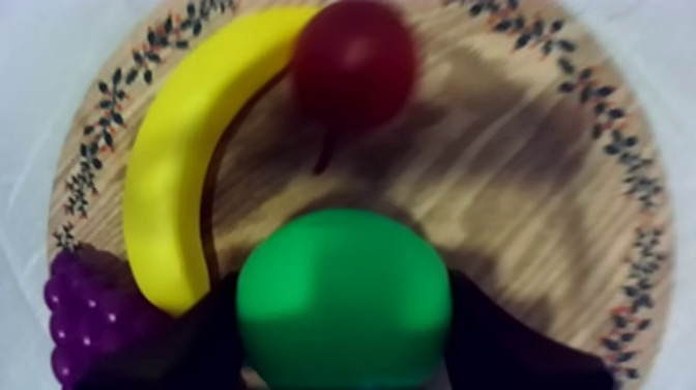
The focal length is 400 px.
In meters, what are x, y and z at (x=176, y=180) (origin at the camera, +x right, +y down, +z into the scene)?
(-0.066, -0.006, 0.135)

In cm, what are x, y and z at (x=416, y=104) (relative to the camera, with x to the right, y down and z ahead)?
(2.3, -3.8, 16.2)

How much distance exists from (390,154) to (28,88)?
0.226 meters

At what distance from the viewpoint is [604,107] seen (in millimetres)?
148

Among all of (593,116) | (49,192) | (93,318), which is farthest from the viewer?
(49,192)

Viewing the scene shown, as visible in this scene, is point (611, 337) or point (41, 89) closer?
point (611, 337)

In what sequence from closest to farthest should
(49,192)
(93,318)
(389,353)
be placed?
(389,353), (93,318), (49,192)

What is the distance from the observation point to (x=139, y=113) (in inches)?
6.43

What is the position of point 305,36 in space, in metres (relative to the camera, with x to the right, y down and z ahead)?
(-0.019, -0.056, 0.133)

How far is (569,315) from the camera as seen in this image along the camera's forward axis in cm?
14.6

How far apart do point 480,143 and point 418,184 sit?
0.030m

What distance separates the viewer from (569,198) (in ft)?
0.493

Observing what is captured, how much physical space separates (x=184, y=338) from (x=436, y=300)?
66 millimetres

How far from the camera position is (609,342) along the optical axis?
0.141 metres

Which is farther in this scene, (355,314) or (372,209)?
(372,209)

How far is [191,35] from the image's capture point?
16.3cm

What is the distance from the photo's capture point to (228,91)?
0.140 metres

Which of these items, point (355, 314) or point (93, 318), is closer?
point (355, 314)

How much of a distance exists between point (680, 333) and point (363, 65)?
0.644 ft

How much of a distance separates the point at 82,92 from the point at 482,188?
209 mm

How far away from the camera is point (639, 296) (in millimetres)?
140

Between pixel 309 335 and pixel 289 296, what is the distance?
1.2 cm

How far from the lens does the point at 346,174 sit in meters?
0.162
